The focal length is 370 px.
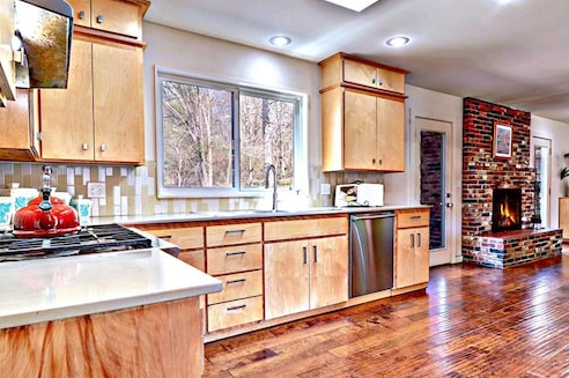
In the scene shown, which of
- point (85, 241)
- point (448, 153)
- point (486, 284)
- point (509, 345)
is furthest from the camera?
point (448, 153)

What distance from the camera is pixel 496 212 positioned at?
5.73 metres

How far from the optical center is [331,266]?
3136 millimetres

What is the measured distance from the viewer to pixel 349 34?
10.4 ft

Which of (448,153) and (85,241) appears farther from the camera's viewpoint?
(448,153)

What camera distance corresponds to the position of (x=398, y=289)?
361 centimetres

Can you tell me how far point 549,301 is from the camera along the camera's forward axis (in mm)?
3336

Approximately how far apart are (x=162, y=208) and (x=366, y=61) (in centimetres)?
241

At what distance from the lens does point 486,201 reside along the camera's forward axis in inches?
215

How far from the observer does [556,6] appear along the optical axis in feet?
8.80

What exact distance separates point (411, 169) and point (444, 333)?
2.62 m

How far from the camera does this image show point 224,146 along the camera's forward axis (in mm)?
3377

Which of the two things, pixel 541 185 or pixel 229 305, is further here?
pixel 541 185

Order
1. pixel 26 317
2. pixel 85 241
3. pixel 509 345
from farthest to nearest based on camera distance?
pixel 509 345
pixel 85 241
pixel 26 317

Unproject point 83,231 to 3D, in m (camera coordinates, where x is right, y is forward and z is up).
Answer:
(-0.95, 1.78, -0.21)

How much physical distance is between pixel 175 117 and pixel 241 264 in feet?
4.49

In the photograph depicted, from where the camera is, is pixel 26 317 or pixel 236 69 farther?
pixel 236 69

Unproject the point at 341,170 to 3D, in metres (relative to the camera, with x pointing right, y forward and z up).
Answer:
(0.57, 3.70, 0.18)

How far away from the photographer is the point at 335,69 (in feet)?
12.1

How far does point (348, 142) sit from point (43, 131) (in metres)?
2.50

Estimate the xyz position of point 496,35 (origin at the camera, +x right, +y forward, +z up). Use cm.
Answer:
(178, 317, 129)

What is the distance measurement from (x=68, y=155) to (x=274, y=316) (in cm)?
179

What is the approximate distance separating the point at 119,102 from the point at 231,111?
3.52 feet
